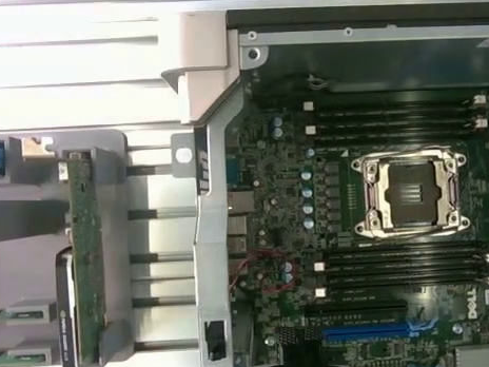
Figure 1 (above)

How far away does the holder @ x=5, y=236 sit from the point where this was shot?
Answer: 30.9 cm.
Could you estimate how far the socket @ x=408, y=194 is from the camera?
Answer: 35.0 cm.
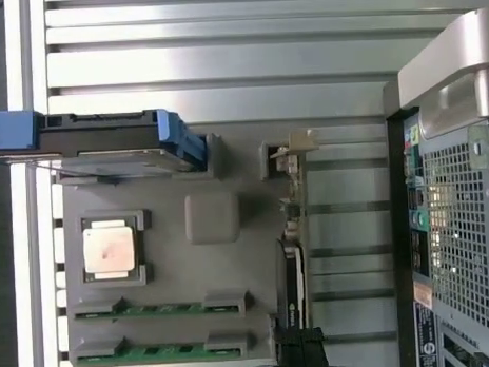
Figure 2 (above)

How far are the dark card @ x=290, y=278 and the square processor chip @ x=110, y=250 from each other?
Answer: 16.1 cm.
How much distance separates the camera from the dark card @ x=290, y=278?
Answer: 29.4 cm.
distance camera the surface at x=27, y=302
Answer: 38.7 cm.
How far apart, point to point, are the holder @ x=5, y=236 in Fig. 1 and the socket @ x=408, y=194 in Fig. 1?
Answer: 31.7 cm.
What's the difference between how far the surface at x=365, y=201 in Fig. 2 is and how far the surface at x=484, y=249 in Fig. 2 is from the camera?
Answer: 14.2 cm.
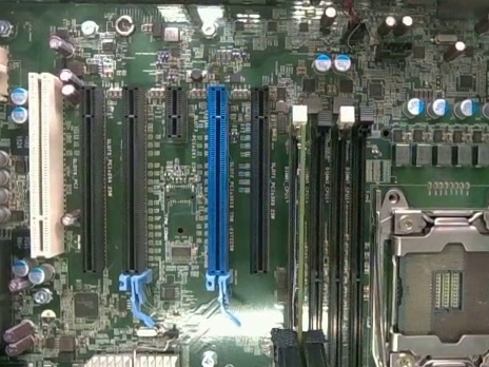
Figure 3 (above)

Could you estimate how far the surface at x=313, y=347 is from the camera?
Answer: 12.3 cm.
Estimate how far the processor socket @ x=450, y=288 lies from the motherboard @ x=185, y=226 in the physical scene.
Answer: 13.8 cm.
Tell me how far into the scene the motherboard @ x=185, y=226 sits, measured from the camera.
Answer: 21.1 cm.
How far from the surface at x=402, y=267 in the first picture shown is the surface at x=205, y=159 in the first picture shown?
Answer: 21.7 cm.
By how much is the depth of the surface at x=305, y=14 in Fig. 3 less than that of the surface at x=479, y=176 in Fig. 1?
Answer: 14.4 cm.
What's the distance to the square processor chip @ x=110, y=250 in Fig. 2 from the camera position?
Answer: 36.2 cm.
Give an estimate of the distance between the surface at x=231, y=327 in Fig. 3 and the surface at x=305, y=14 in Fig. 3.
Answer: 16.2 cm.
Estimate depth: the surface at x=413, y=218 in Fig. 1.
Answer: 34.9 cm.
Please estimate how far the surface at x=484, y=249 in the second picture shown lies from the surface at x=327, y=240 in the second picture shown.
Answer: 15.7 cm.
